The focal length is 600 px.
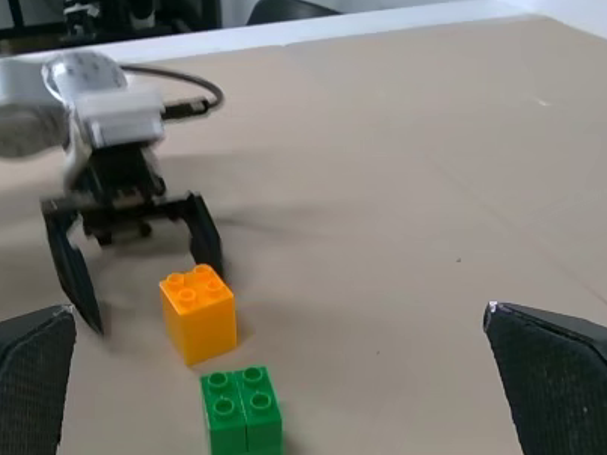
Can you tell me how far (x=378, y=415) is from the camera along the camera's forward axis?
0.923 feet

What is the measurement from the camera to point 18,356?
69 mm

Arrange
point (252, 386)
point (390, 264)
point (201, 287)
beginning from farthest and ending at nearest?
1. point (390, 264)
2. point (201, 287)
3. point (252, 386)

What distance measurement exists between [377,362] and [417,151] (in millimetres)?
262

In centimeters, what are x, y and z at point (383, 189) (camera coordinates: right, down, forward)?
(6.0, -2.9, 47.0)

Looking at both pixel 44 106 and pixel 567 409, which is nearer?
pixel 567 409

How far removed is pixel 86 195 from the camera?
34.1cm

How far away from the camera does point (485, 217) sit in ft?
1.436

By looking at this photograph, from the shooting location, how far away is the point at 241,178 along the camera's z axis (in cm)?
47.8

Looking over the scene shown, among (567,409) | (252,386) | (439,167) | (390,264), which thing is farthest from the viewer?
(439,167)

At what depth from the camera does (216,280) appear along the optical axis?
0.301 metres

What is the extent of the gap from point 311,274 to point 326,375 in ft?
0.280

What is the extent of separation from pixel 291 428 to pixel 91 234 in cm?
17.9

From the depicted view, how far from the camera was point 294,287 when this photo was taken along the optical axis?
362 mm

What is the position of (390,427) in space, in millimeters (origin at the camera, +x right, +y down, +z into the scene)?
(40, 91, 276)

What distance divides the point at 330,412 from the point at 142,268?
159mm

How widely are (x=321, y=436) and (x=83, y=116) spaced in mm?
189

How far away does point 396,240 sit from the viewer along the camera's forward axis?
40.9cm

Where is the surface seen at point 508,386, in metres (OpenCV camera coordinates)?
(0.032, 0.025, 0.099)

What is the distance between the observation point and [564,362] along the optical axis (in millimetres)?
83

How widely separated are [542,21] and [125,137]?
0.761 metres

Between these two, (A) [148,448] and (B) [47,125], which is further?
(B) [47,125]
